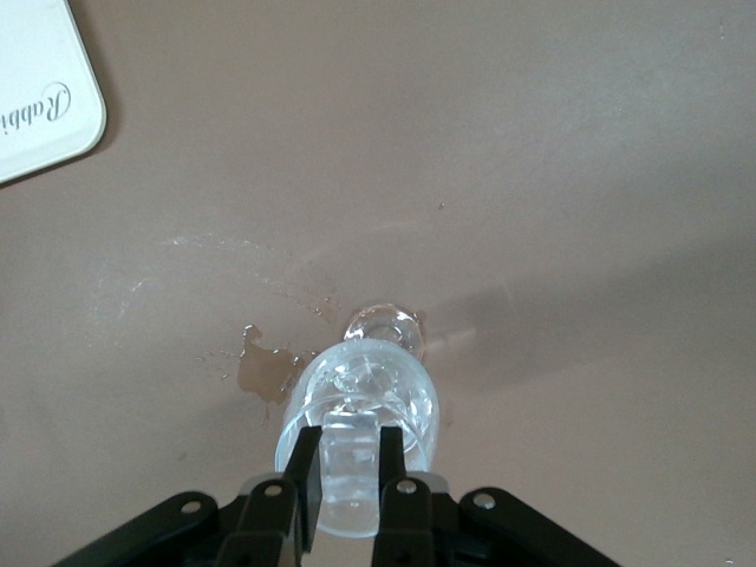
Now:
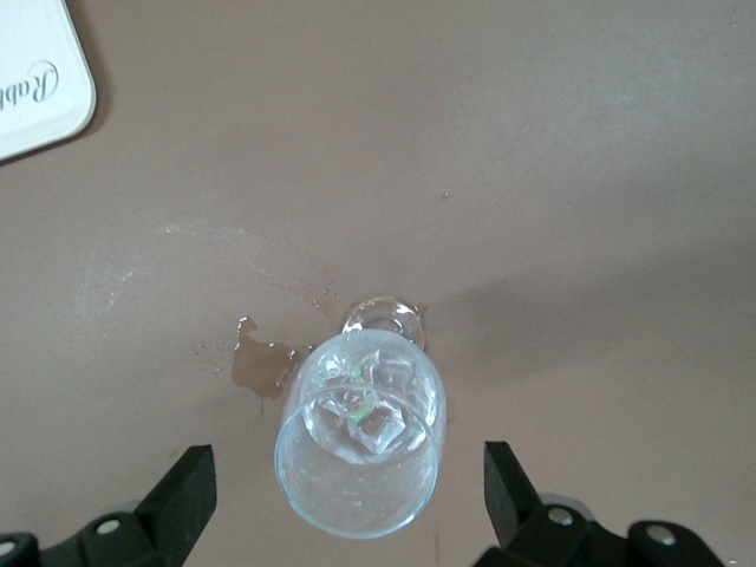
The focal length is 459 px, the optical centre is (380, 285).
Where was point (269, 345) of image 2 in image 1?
[274, 352]
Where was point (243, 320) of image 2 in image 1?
[248, 328]
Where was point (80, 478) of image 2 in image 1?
[94, 481]
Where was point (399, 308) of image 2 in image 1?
[399, 315]
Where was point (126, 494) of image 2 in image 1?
[139, 497]
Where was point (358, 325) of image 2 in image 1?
[359, 331]
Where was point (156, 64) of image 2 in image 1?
[163, 83]
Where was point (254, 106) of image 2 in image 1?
[257, 122]
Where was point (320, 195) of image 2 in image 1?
[321, 207]
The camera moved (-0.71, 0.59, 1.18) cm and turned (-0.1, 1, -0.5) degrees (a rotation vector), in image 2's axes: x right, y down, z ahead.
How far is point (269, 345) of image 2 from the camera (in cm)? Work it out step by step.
Match in image 1: (274, 352)
Lens distortion: small
With the camera's turn undone = (274, 352) rotated by (0.1, -1, 0.5) degrees = (265, 350)
Shift in y = 350 − 345 = 5 px, too small to triangulate
Depth by eye ≈ 37.7 cm
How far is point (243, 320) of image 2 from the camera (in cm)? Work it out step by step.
Match in image 1: (248, 328)
Lens distortion: small
With the camera's turn undone = (248, 328) rotated by (0.1, -1, 0.5) degrees = (239, 326)
Shift in y = 326 − 320 = 6 px, too small to triangulate
Depth by eye ≈ 37.5 cm
